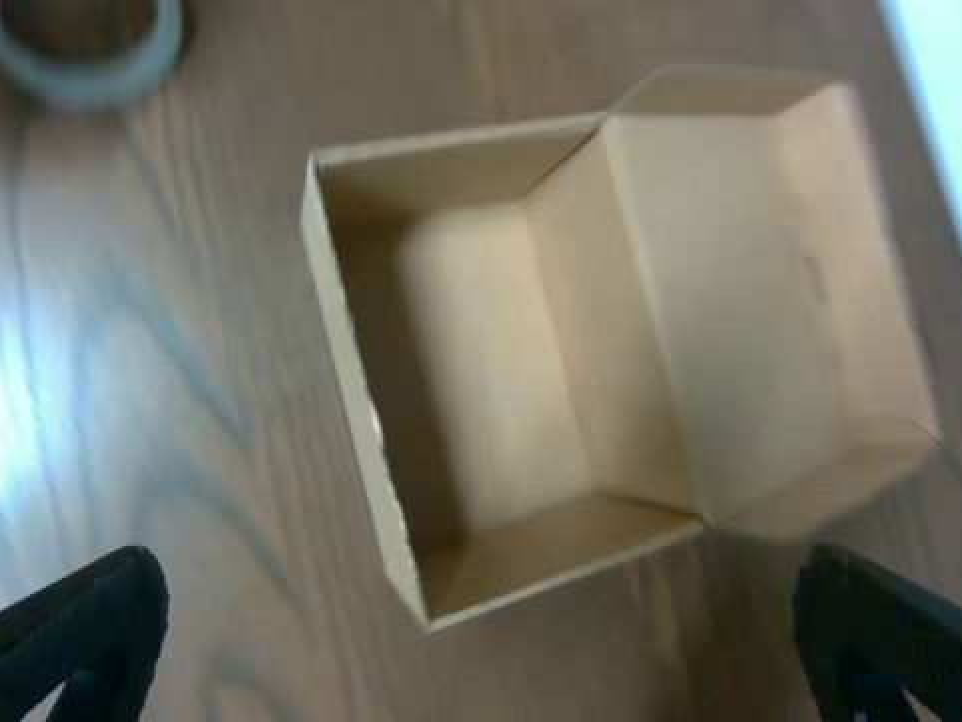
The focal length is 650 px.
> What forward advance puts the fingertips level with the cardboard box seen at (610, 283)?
23.5 cm more.
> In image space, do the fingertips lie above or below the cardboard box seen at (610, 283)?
In the image, the fingertips are below the cardboard box seen at (610, 283).
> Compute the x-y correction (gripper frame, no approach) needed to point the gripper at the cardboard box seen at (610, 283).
Go 6.6 cm right and 2.8 cm down.
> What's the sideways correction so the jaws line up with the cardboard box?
6.6 cm right, approximately.
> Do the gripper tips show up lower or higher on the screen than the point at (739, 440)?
In the frame, the gripper tips appear lower than the point at (739, 440).
